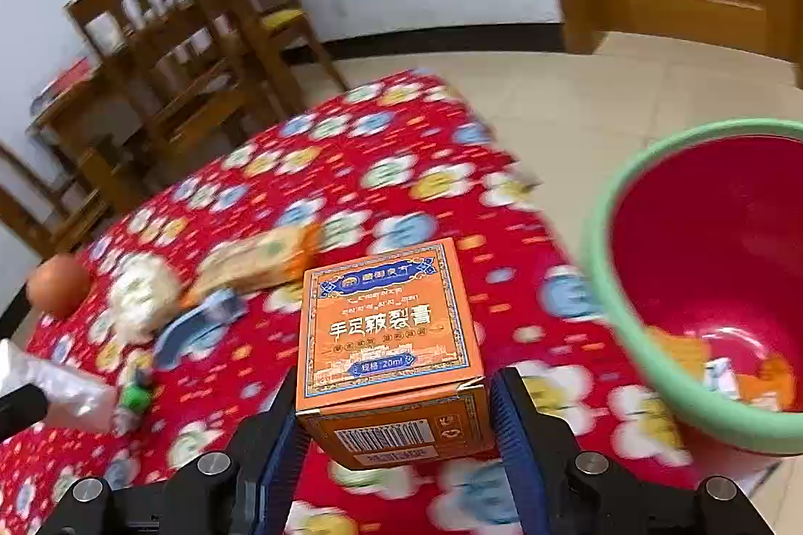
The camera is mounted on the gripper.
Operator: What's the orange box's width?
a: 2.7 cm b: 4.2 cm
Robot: b
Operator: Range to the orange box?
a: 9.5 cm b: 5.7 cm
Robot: a
